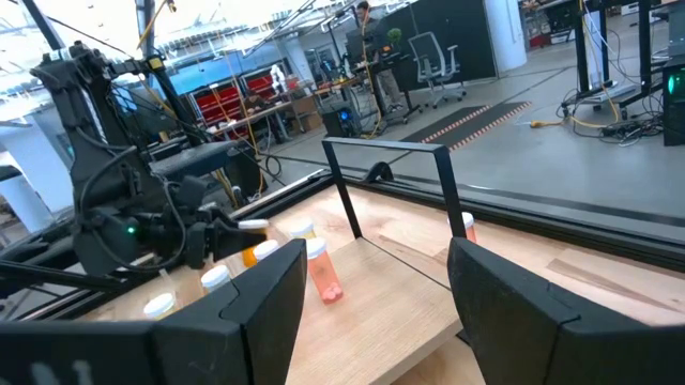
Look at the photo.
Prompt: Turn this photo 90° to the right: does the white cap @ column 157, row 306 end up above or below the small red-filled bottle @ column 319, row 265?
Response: above

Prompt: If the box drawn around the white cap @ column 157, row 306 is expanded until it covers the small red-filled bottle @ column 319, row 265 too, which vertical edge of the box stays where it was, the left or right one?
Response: left

